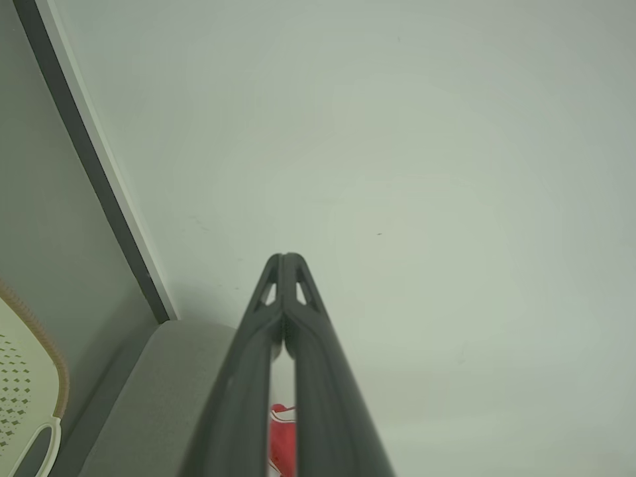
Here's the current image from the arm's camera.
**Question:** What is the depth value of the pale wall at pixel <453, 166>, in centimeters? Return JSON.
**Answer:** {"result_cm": 61.1}

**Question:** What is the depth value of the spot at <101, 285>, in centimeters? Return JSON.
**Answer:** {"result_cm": 64.1}

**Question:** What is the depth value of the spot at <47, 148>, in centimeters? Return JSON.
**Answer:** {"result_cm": 53.0}

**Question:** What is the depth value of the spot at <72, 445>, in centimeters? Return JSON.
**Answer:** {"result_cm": 50.6}

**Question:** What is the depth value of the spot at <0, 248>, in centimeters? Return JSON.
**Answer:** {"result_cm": 43.2}

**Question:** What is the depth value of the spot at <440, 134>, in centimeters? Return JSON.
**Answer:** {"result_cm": 59.3}

